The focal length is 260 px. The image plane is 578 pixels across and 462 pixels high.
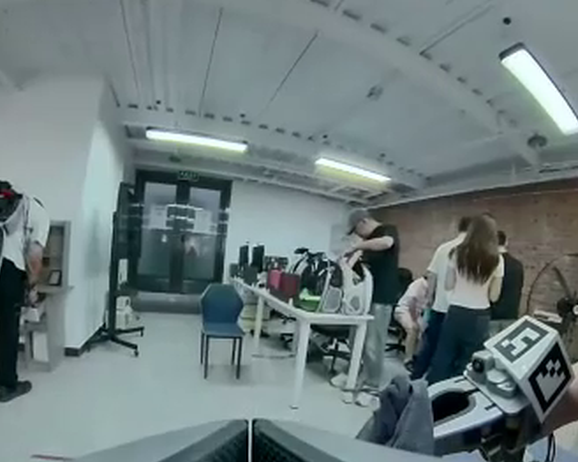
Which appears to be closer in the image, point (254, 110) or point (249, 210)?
point (254, 110)

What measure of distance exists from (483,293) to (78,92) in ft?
13.529

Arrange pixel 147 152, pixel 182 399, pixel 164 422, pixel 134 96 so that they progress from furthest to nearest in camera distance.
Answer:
pixel 147 152, pixel 134 96, pixel 182 399, pixel 164 422

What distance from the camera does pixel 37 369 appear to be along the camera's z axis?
1.530 metres

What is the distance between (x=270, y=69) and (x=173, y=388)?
3.155 m

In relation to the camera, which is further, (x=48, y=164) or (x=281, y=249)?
(x=281, y=249)

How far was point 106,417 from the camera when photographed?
122.8 centimetres

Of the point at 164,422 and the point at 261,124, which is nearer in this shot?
the point at 164,422

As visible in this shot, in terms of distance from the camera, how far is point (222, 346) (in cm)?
306.8

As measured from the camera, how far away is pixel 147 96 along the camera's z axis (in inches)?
116.07

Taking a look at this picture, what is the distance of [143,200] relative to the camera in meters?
4.998

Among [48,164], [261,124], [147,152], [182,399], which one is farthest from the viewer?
[147,152]

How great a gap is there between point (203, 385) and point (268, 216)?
13.107ft

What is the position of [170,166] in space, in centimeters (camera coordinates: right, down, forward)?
(-219.5, -128.5, 479.7)

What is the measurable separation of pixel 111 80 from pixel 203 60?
43.84 inches

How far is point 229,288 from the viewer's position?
107.27 inches

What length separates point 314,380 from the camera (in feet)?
7.897

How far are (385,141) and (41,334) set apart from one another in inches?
187.28

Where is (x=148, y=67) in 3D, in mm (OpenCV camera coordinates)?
(-1371, -1768, 2448)

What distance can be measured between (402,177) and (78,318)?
5.264 m

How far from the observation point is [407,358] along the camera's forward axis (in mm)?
3060

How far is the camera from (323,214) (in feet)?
19.421

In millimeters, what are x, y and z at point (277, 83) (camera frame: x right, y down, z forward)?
(-93, -1618, 2866)
